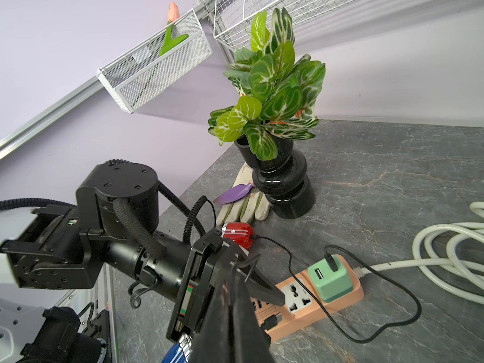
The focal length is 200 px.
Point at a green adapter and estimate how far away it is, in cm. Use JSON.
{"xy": [328, 273], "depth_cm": 23.5}
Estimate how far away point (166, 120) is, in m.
0.67
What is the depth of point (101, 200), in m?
0.17
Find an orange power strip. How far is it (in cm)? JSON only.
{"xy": [292, 322], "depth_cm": 26.2}
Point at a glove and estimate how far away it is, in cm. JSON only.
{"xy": [249, 208], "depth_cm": 47.1}
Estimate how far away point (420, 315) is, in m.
0.23
